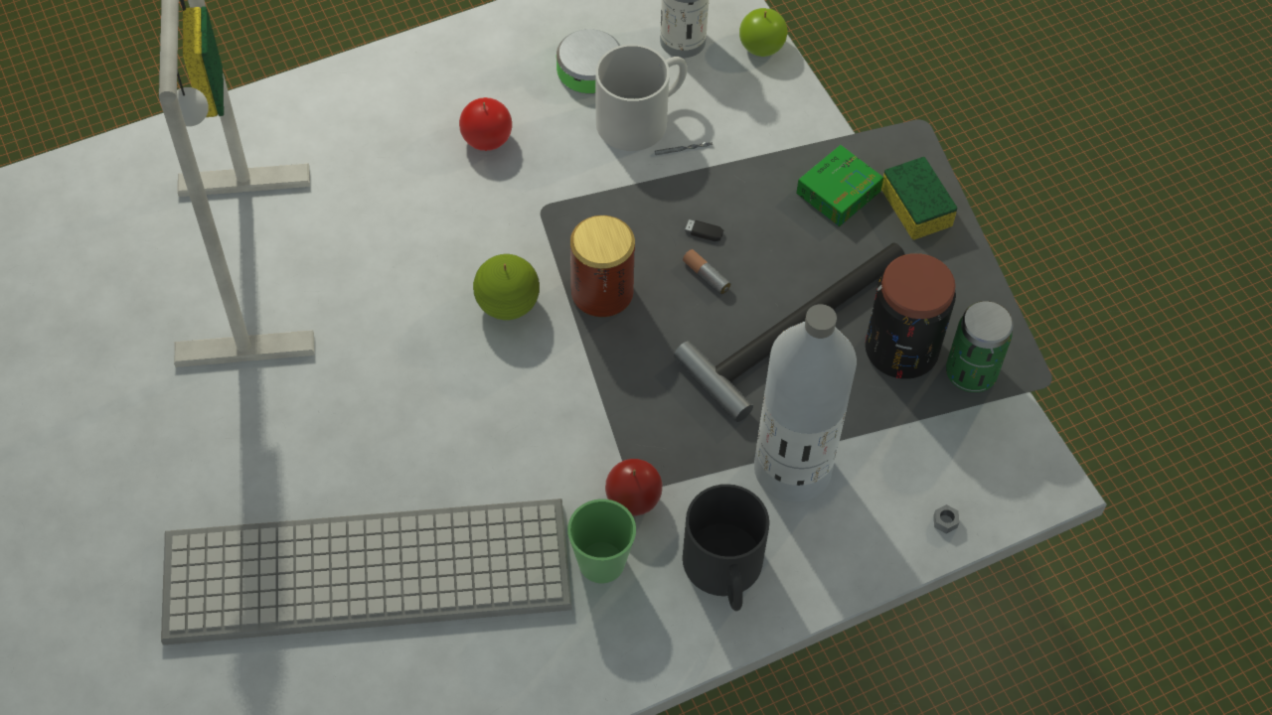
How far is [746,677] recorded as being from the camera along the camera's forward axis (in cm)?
287.6

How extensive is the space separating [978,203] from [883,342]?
4.373ft

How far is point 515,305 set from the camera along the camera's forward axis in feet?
7.022

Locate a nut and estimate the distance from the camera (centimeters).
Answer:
[943, 524], 204.1 centimeters

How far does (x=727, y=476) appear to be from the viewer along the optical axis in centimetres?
208.4

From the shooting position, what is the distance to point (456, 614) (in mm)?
1975

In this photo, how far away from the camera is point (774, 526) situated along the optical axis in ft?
6.730

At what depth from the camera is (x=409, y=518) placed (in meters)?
2.030

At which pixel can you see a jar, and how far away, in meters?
(910,316), 2.044 meters

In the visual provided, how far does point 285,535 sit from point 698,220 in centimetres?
62.9

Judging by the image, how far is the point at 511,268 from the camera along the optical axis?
214.0 centimetres

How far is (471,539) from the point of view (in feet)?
6.630

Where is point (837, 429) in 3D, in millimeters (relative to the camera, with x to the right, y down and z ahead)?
(212, 76, 1958)

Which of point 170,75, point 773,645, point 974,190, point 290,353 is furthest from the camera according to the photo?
point 974,190

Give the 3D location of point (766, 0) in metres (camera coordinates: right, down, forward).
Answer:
(0.255, -0.696, 3.616)

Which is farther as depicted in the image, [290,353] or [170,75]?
[290,353]

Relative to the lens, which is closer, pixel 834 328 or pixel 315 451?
pixel 834 328

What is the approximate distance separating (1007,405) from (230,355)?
89.8 centimetres

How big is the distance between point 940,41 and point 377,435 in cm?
184.5
